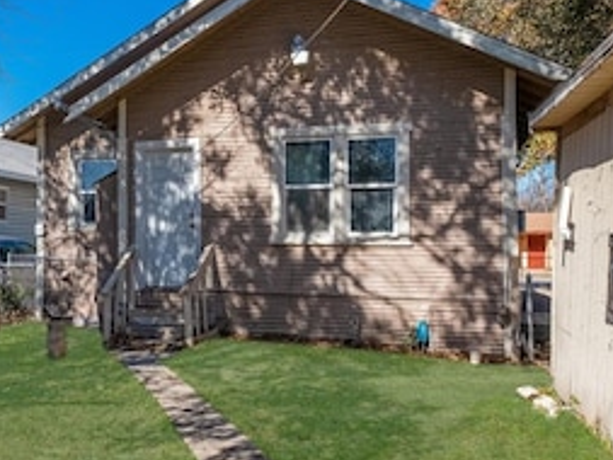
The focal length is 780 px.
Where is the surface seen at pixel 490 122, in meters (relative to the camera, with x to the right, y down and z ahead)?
(2.21, -1.32, 10.23)

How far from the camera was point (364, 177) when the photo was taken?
10.4 meters

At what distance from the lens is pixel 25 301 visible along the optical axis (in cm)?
1304

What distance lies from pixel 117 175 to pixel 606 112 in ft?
21.9

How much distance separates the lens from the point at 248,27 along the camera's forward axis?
10.8 meters

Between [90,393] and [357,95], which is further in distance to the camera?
[357,95]

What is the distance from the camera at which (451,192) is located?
10.2 metres

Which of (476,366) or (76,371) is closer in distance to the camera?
(76,371)

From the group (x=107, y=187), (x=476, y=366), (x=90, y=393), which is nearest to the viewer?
(x=90, y=393)

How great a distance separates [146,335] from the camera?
32.7ft

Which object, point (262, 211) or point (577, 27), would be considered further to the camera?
point (577, 27)

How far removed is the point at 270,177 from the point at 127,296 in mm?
2511

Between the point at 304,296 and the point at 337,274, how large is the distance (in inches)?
20.8

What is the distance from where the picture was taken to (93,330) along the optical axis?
11.5m

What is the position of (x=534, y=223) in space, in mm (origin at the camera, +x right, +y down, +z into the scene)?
(9662, -198, 36091)

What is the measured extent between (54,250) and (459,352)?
22.2ft

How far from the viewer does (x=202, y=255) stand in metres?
10.5

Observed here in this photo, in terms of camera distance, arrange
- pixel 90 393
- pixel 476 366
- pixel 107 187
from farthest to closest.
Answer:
pixel 107 187, pixel 476 366, pixel 90 393

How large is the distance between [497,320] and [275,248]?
293 centimetres

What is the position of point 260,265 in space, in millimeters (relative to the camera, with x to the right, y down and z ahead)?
(-653, 480, 10495)

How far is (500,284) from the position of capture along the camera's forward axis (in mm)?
10152

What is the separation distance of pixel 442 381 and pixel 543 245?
1020 inches

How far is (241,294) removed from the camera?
1052 cm
